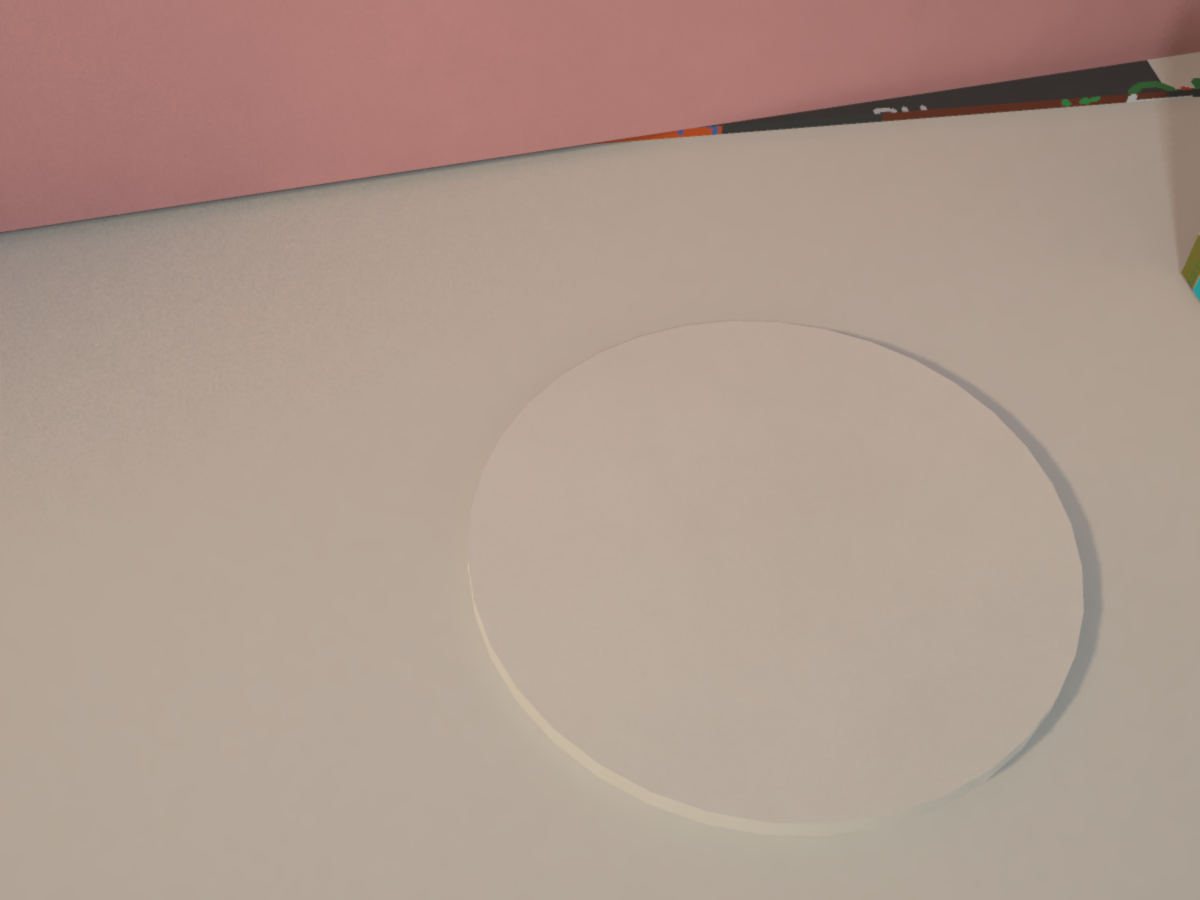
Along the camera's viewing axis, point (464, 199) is 30 cm out.
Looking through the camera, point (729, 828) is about 21 cm away.
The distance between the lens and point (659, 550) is 24 cm.
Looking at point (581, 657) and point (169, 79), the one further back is point (169, 79).
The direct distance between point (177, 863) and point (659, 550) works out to 9 cm.
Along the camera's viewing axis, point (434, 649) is 23 cm out.
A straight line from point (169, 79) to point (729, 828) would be 17 cm long.
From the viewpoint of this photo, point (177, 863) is 21 cm away.
